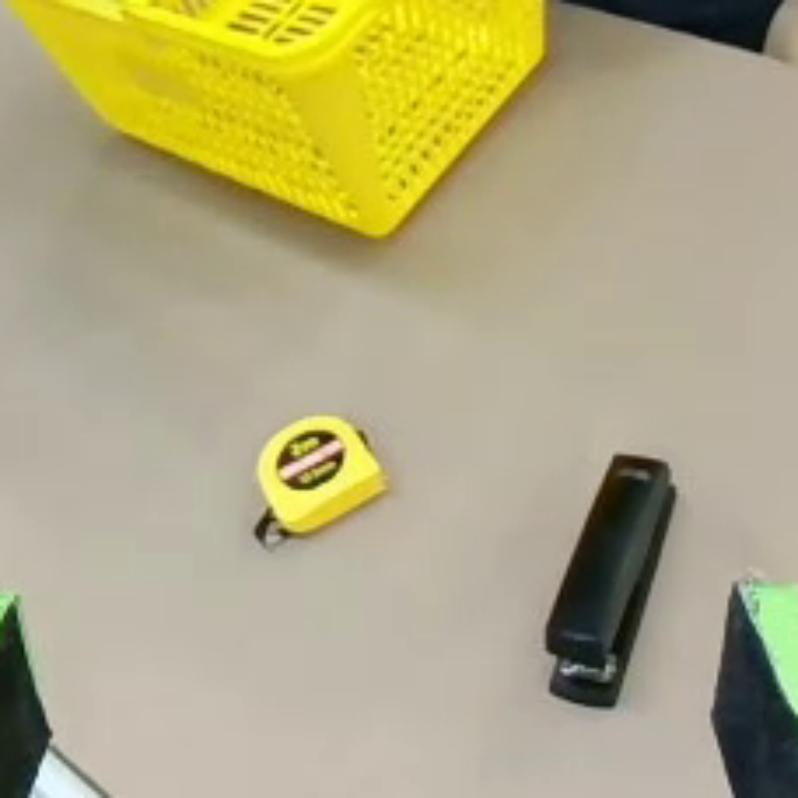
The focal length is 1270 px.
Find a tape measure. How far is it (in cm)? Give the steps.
Pixel: (316, 474)
Endpoints: (264, 498), (368, 446)
Apparent size = √((368 − 264)² + (498 − 446)²) = 116 px
Actual size ≈ 6.1 cm
Depth = focal length × actual size ÷ apparent size = 1270 × 6.1 ÷ 116 = 66.8 cm
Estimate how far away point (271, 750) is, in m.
0.586
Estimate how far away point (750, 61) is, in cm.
80.9
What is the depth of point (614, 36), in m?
0.858
